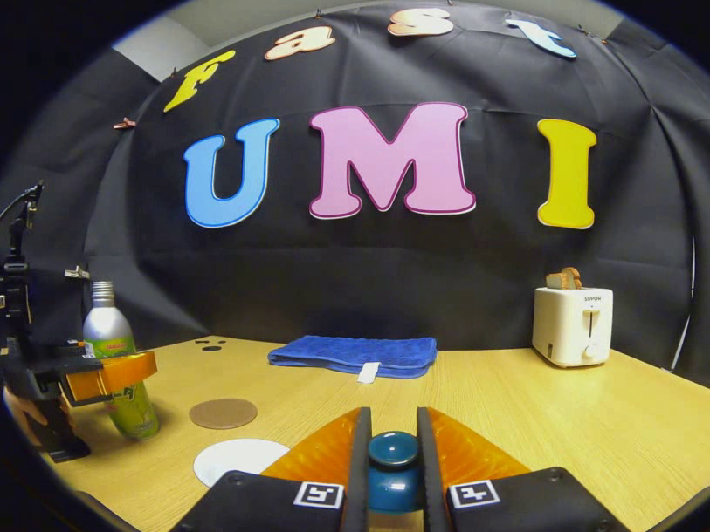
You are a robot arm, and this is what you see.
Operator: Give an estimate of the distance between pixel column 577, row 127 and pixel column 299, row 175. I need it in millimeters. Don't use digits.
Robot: seven hundred twenty-five millimetres
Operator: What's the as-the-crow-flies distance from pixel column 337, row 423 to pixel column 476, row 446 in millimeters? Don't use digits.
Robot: sixty-eight millimetres
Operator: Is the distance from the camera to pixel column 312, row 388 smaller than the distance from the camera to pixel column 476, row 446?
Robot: no
